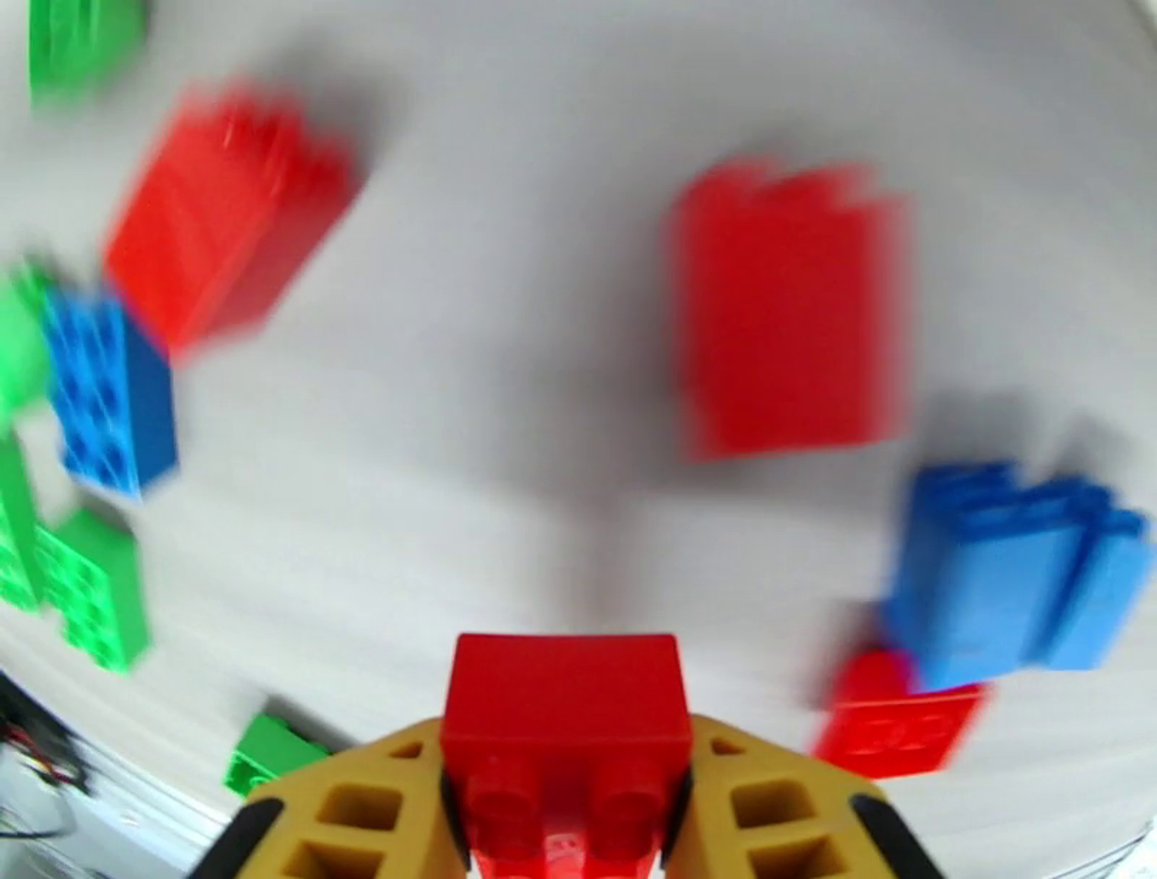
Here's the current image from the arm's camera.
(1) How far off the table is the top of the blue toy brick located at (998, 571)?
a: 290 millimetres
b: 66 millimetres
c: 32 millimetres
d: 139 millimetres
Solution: c: 32 millimetres
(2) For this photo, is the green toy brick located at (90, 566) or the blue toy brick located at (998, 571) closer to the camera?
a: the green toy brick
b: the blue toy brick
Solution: b: the blue toy brick
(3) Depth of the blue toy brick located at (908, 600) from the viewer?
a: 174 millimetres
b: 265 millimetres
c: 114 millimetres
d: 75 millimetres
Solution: c: 114 millimetres
